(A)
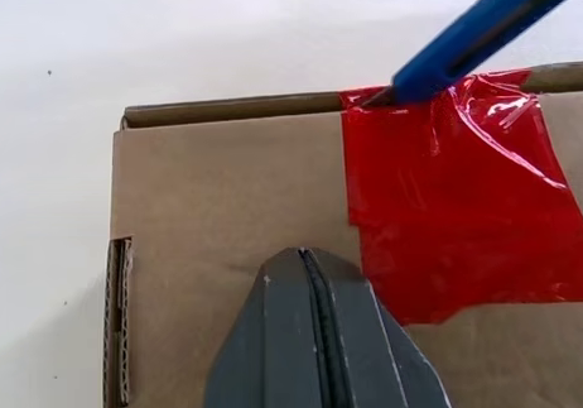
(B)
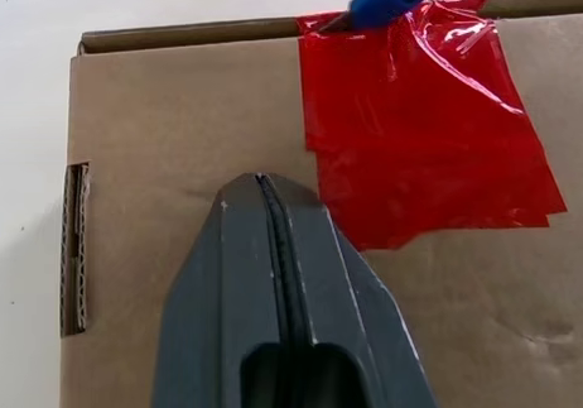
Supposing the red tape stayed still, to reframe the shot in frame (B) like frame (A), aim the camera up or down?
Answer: Up
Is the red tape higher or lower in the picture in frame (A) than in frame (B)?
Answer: Lower
